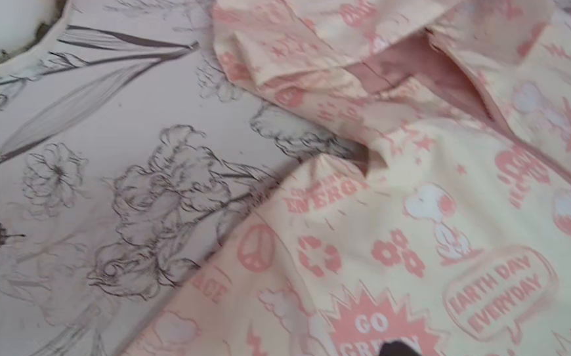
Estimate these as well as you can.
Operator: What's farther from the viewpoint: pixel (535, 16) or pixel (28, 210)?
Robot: Pixel (535, 16)
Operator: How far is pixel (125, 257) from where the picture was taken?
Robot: Roughly 31.8 centimeters
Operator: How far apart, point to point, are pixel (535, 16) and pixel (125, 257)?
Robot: Roughly 39.0 centimeters
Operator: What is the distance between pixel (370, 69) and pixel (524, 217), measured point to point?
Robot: Roughly 15.4 centimeters
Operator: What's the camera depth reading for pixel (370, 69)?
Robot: Roughly 42.6 centimeters
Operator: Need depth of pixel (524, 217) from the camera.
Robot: Roughly 36.9 centimeters
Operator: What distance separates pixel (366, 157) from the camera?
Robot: Roughly 39.3 centimeters
